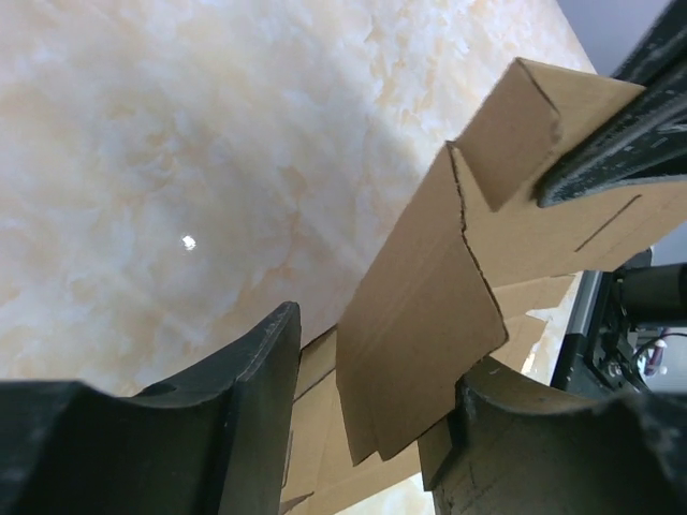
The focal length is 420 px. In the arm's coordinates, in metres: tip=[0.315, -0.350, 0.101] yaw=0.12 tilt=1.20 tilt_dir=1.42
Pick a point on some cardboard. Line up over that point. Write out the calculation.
Cardboard: pixel (421, 321)
Going straight down, the gripper lands at: (351, 312)
Error right in the image ≈ -0.012 m (as if seen from straight overhead; perspective puts the point's pixel right of the landing spot)
Error up in the image ≈ -0.008 m
Image right, in the arm's axes = (cos(yaw), sin(yaw)) = (cos(0.12), sin(0.12)) = (0.993, 0.120)
Image up, in the arm's axes = (-sin(yaw), cos(yaw)) = (-0.120, 0.993)
Move = error right × image right + error up × image up = -0.012 × (0.993, 0.120) + (-0.008) × (-0.120, 0.993) = (-0.011, -0.009) m
Target = tip + move = (0.315, -0.350) + (-0.011, -0.009) = (0.304, -0.359) m
Length of the move = √((-0.011)² + (-0.009)²) = 0.014 m
Lined up before the move (within 0.02 m)? 0.014 < 0.02, so yes
